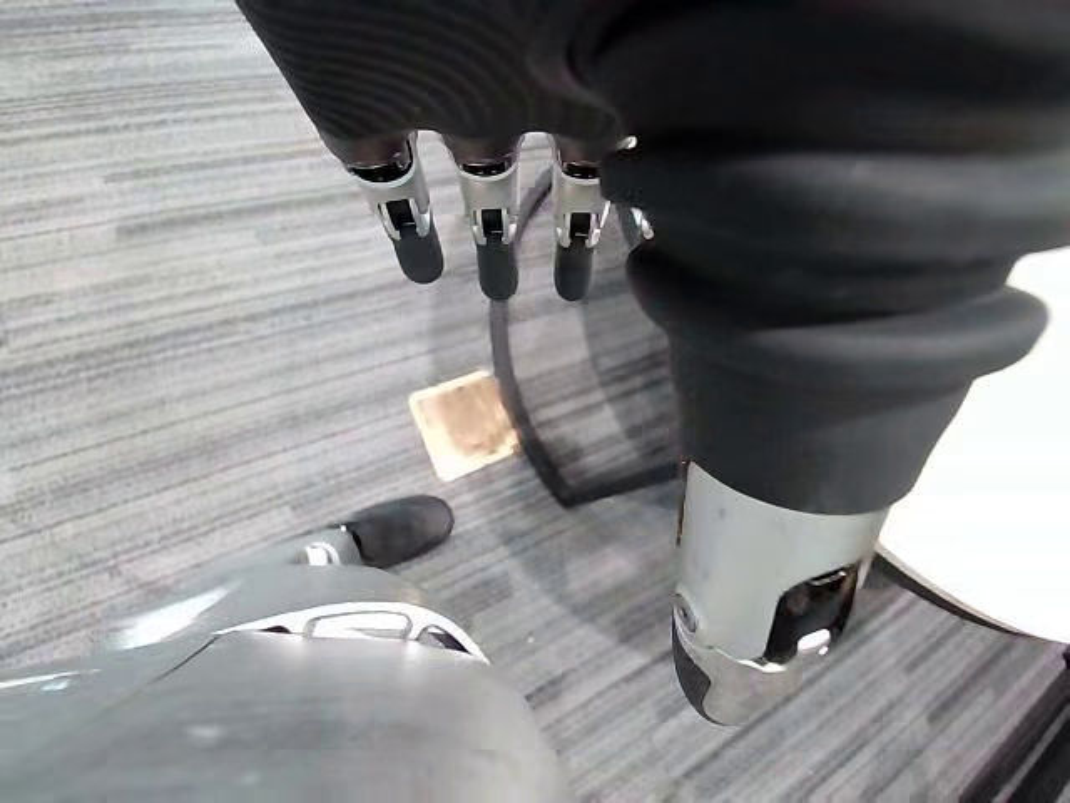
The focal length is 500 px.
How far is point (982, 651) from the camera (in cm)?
63.7
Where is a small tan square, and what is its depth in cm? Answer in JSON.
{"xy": [462, 419], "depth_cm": 54.2}
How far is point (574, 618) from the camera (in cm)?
51.4
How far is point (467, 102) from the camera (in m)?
0.082
